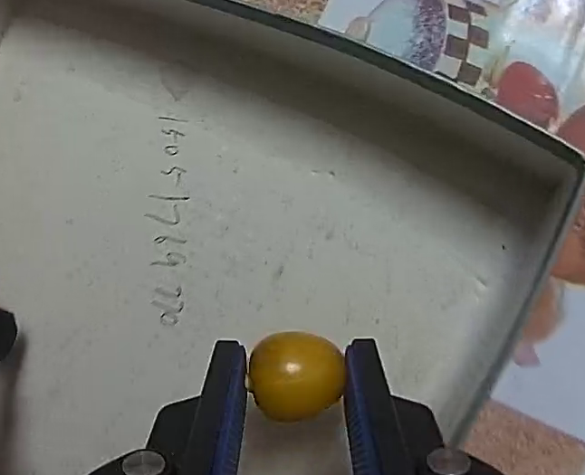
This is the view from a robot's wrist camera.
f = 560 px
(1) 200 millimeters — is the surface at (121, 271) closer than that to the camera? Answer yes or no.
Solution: yes
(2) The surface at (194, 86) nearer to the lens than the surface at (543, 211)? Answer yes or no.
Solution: no
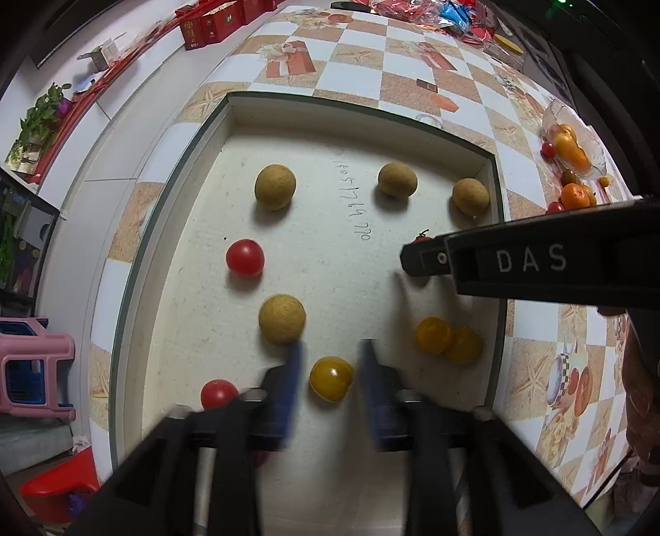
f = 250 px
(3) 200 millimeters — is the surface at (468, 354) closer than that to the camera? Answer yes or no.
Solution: yes
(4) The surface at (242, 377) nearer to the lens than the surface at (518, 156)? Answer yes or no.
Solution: yes
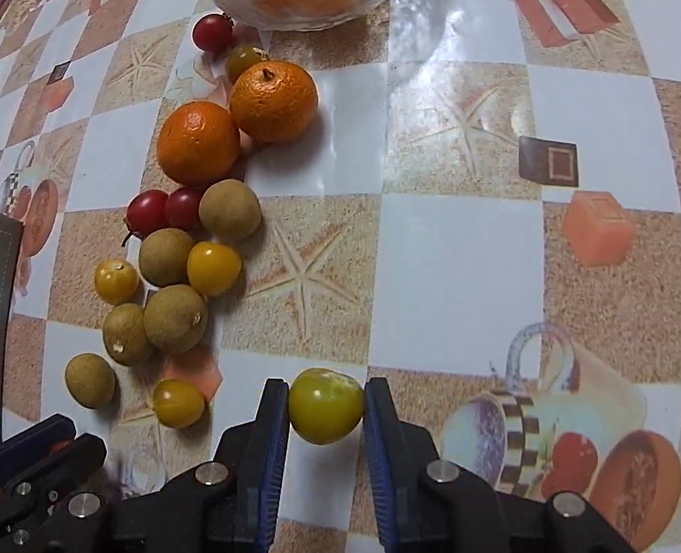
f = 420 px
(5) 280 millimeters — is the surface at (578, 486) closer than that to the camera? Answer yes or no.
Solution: yes
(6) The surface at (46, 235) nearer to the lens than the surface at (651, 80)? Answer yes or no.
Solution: no
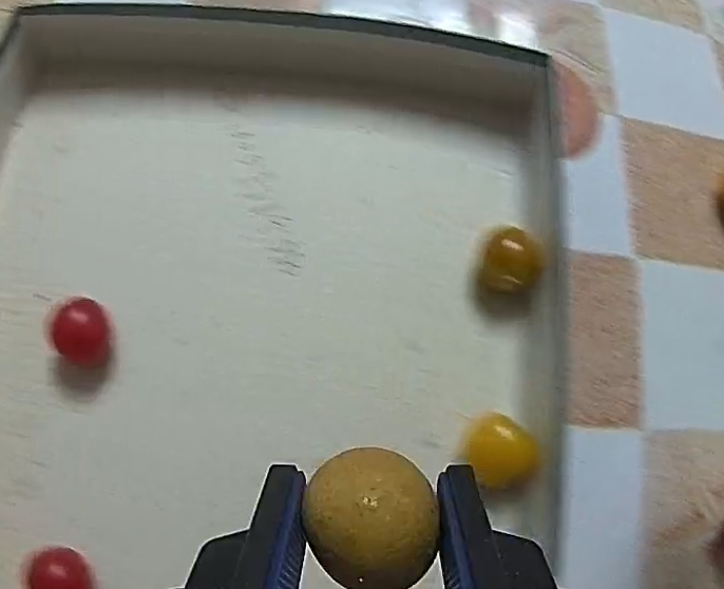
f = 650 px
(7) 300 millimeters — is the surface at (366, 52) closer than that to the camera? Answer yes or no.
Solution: yes
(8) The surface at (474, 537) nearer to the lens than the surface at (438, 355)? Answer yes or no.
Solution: yes
